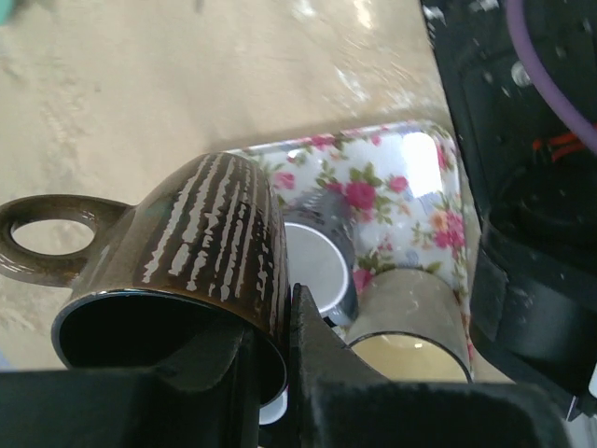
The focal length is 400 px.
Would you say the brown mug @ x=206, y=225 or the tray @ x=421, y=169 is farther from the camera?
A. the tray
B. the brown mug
A. the tray
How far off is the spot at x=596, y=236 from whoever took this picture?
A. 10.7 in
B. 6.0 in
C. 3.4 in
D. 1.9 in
B. 6.0 in
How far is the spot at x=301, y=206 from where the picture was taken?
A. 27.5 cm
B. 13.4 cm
A. 27.5 cm
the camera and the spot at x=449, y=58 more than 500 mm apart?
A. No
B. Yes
A. No
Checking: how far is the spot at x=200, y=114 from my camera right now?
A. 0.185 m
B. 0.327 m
B. 0.327 m
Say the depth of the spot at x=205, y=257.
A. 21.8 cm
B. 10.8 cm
B. 10.8 cm
